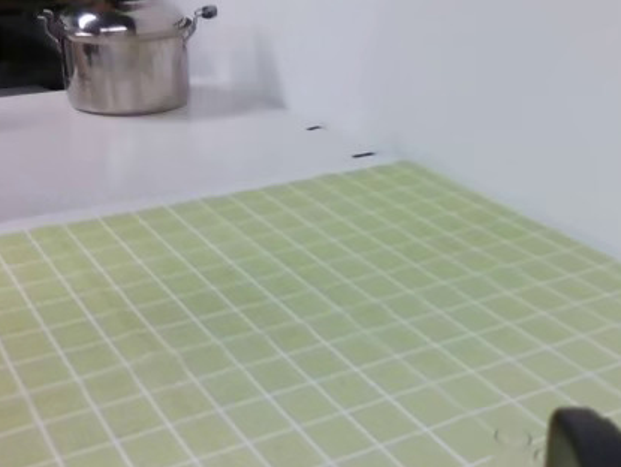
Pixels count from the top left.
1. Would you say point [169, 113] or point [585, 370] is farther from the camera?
That would be point [169, 113].
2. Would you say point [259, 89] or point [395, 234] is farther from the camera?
That would be point [259, 89].
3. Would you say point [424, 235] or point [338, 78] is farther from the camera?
That would be point [338, 78].
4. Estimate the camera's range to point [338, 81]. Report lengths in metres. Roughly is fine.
It's roughly 1.3 meters from the lens.
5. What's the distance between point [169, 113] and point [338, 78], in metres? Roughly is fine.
Just about 0.3 meters.
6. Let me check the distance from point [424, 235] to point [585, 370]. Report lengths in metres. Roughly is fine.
Estimated: 0.3 meters.
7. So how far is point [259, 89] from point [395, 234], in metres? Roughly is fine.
Close to 0.6 meters.
